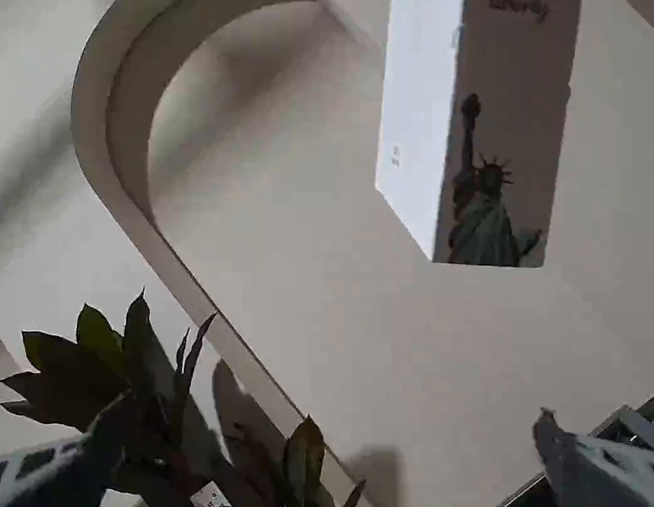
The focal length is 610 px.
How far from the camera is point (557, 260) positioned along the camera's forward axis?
4.994 feet

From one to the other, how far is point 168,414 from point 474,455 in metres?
0.786

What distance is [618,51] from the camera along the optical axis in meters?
1.343

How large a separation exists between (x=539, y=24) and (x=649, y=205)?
130.4cm

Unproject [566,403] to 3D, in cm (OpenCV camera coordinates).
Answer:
(61.0, 38.1, 150.4)

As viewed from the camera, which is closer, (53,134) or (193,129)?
(53,134)

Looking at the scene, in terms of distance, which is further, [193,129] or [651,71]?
[193,129]

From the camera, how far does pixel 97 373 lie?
1.255 meters

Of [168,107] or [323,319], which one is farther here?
[168,107]

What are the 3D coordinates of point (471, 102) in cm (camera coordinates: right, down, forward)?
(4.6, -4.9, 19.3)

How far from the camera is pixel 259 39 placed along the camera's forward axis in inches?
67.91

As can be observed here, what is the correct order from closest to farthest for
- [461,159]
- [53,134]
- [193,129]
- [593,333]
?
[461,159] → [593,333] → [53,134] → [193,129]

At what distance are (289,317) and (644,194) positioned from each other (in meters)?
0.945

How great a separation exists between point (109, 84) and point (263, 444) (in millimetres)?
1140

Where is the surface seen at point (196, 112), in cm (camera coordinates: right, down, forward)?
(-37.9, -40.9, 175.8)

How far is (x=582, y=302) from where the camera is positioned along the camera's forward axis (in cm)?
150.5

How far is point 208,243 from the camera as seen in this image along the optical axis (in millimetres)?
1735

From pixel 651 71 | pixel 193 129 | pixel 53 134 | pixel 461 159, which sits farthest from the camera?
pixel 193 129

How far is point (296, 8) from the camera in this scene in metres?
1.704

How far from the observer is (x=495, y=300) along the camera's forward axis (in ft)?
5.100

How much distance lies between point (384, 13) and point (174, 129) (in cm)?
69.7

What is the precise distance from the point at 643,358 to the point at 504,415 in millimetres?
376

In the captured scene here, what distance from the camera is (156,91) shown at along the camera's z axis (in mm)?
1790
